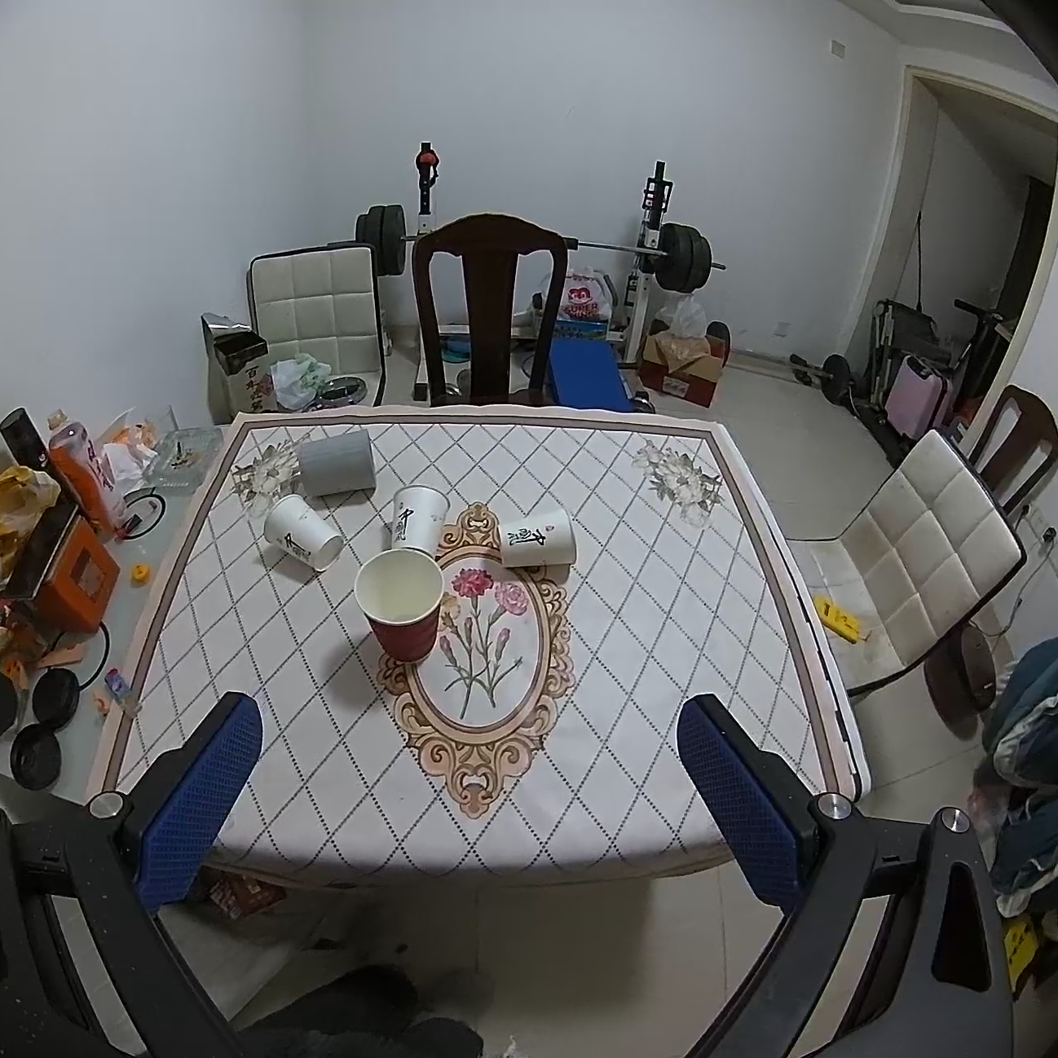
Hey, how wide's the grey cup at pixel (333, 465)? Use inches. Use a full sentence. Width-wise, the grey cup at pixel (333, 465) comes in at 4.2 inches.
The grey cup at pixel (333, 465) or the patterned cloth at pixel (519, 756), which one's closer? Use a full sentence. Of the patterned cloth at pixel (519, 756) and the grey cup at pixel (333, 465), the camera is closer to the patterned cloth.
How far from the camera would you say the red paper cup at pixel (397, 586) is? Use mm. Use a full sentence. Along the camera's viewing axis, the red paper cup at pixel (397, 586) is 500 millimetres out.
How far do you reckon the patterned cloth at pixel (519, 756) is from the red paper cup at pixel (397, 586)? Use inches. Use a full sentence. The vector from the patterned cloth at pixel (519, 756) to the red paper cup at pixel (397, 586) has a length of 8.5 inches.
